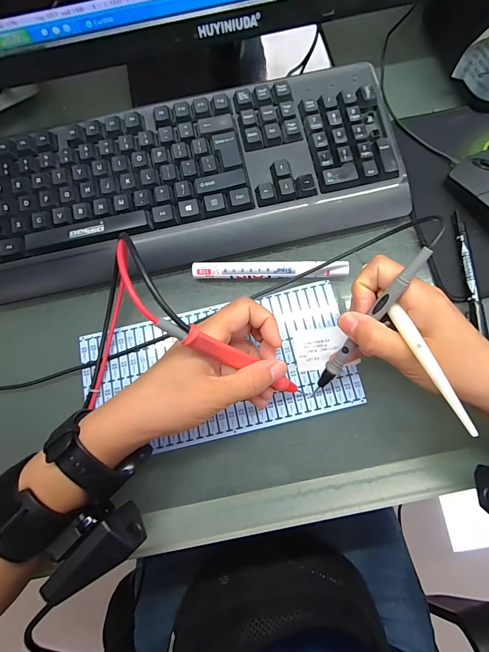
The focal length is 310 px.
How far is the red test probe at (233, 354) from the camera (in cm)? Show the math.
Opposite edges: (160, 321), (297, 391)
Physical size ≈ 11.0 cm
Size in the image = sqrt((297 - 160)^2 + (391 - 321)^2) = 154 px
Depth = focal length * physical size / size in the image = 310 * 11.0 / 154 = 22.1 cm
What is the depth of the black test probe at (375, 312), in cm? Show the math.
Opposite edges: (431, 248), (319, 388)
Physical size ≈ 13.3 cm
Size in the image = sqrt((431 - 319)^2 + (388 - 248)^2) = 179 px
Depth = focal length * physical size / size in the image = 310 * 13.3 / 179 = 23.0 cm
